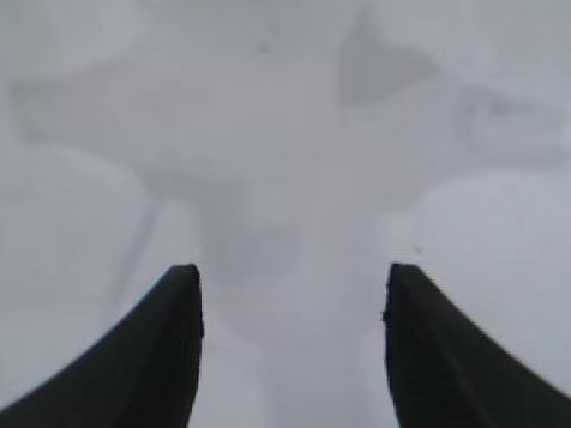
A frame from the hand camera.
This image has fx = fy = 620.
How far away from the viewer does the spot at (402, 101) sit? (in inches) Tell me briefly. -> 7.5 inches or so.
How far away from the viewer does the spot at (289, 66) sit? (in inches) Tell me briefly. -> 7.4 inches or so.
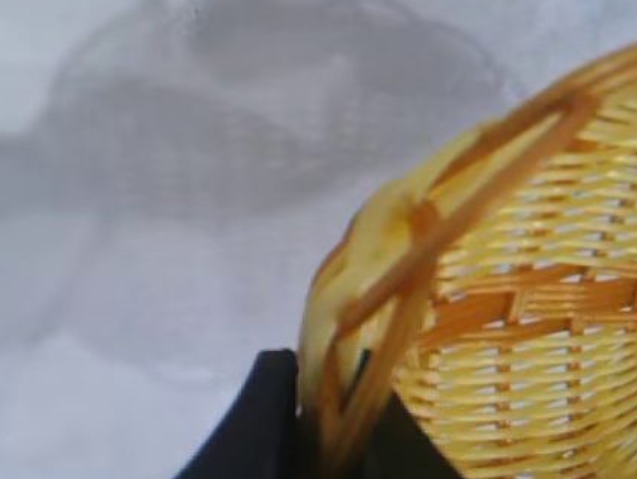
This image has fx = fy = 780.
How far away from the viewer does the spot at (285, 341) sit? (in inches) Tell me briefly. -> 10.1 inches or so.
How far away from the viewer does the spot at (267, 271) sit? (in inches) Tell me briefly. -> 9.7 inches or so.
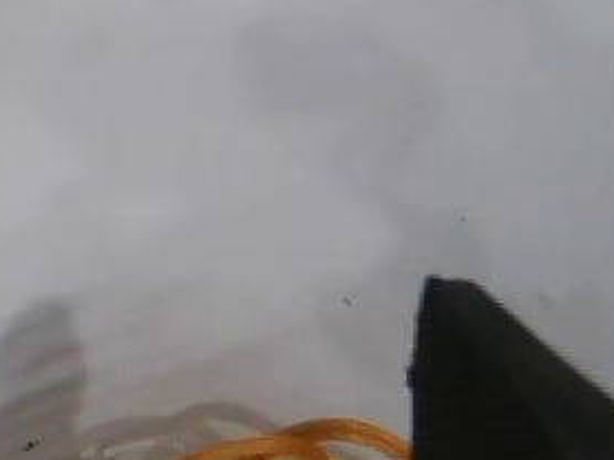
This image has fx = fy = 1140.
How far away from the viewer does the spot at (67, 215) sit? (in inches) Tell me briefly. -> 9.7 inches or so.
How far away from the viewer does the spot at (60, 239) sit? (in inches) Tell me briefly. -> 9.6 inches or so.
